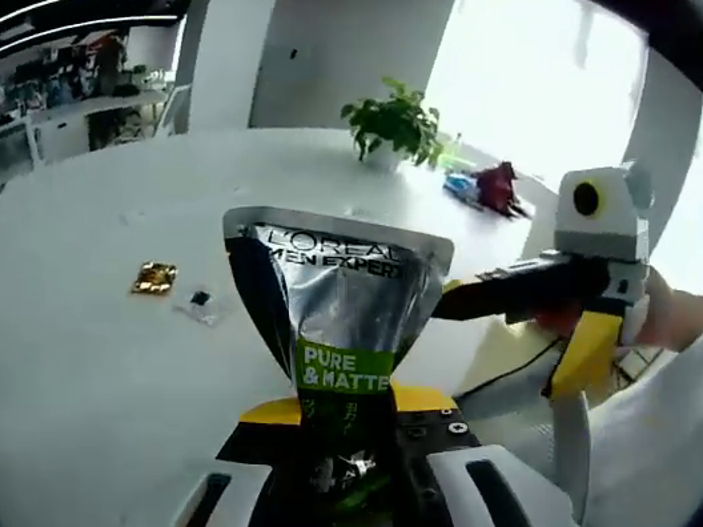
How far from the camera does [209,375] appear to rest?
10.43 inches

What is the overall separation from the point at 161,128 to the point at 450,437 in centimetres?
198.0

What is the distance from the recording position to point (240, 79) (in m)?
2.269

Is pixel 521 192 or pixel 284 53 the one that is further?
pixel 284 53

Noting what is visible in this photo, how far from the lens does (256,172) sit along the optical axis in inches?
28.76

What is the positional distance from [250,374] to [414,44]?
2.836 metres

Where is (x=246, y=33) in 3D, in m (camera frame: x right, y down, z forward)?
(-1.011, -2.266, 1.954)

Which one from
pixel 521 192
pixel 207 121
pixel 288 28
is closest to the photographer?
pixel 521 192

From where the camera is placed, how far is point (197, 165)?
0.684 meters

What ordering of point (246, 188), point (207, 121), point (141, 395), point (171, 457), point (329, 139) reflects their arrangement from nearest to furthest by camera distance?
point (171, 457), point (141, 395), point (246, 188), point (329, 139), point (207, 121)

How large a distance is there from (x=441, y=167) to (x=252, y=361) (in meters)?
1.434

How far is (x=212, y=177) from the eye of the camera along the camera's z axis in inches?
25.26

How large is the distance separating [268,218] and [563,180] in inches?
8.07

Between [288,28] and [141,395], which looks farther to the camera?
[288,28]

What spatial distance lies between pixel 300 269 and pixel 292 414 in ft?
0.181

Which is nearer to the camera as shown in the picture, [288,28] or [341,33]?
[341,33]

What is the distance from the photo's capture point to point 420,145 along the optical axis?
0.915m

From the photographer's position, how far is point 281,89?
288.1 centimetres

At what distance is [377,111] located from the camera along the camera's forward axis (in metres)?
0.903

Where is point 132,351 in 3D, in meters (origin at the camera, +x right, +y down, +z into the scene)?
(-0.256, 0.106, 0.246)

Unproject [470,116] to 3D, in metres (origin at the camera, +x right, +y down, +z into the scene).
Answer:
(1.043, -1.263, 2.051)

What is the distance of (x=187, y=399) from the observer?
234 mm

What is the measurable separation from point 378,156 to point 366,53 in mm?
2126
